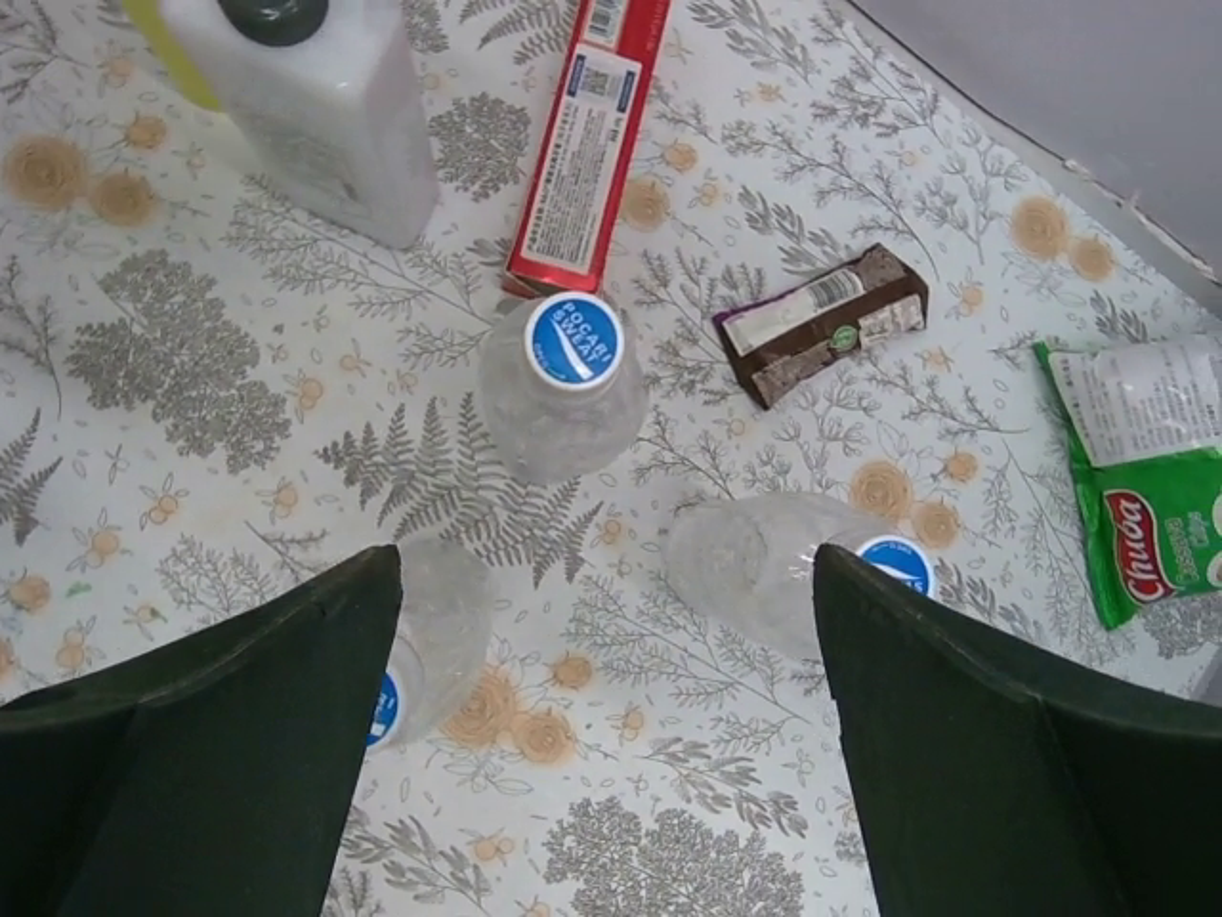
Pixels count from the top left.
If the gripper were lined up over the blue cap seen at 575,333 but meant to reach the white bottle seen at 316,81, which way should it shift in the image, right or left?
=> left
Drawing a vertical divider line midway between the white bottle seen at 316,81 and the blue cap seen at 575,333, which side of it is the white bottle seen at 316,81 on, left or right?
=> left
